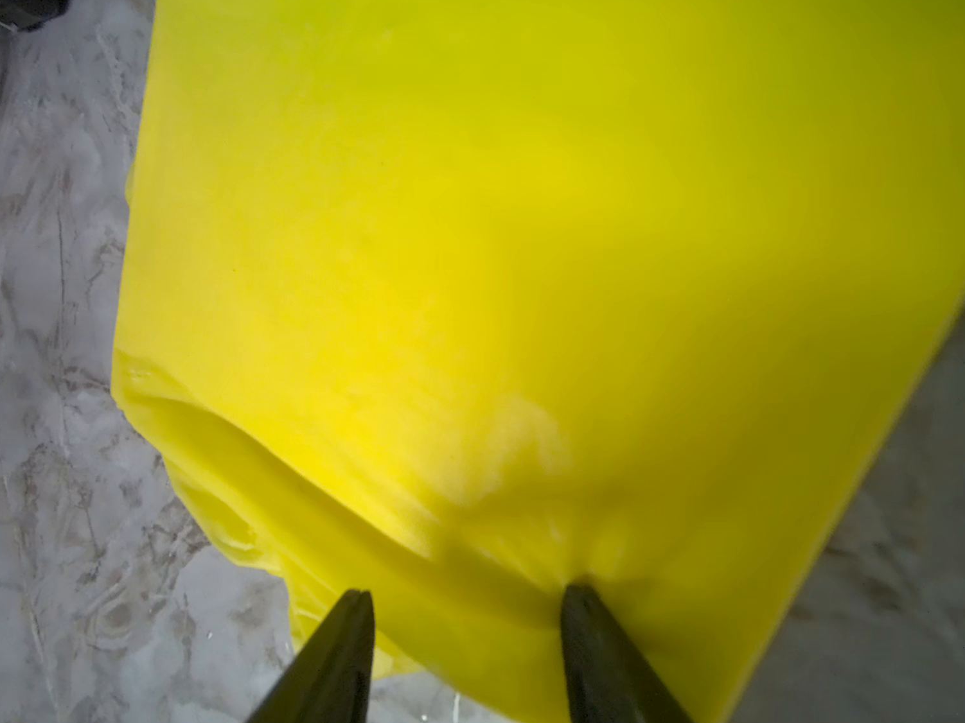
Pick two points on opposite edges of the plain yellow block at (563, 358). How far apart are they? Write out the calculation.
True size ≈ 23.4 cm
Opposite edges: (115, 358), (929, 358)
Size in pixels = 929 - 115 = 814 px
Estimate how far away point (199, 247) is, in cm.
14.3
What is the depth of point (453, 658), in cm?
10.3
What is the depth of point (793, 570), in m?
0.08
